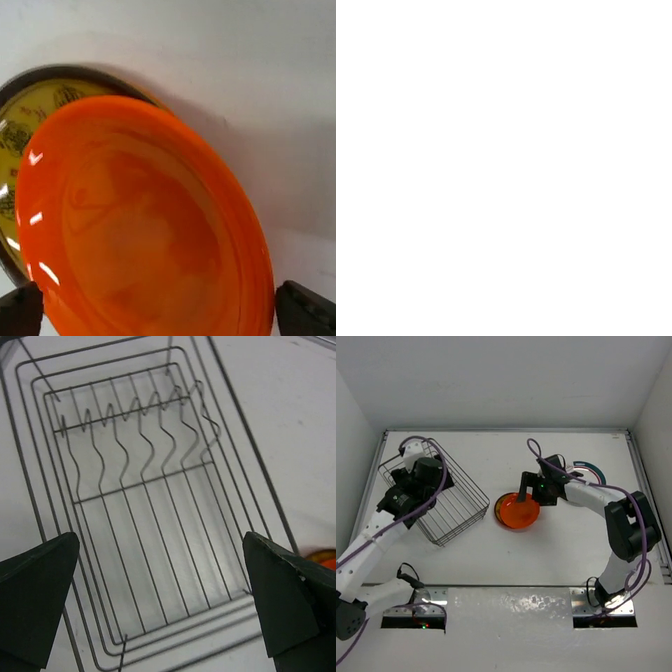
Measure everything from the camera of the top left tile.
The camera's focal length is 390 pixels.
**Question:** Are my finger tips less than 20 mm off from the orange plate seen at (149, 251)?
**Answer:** No.

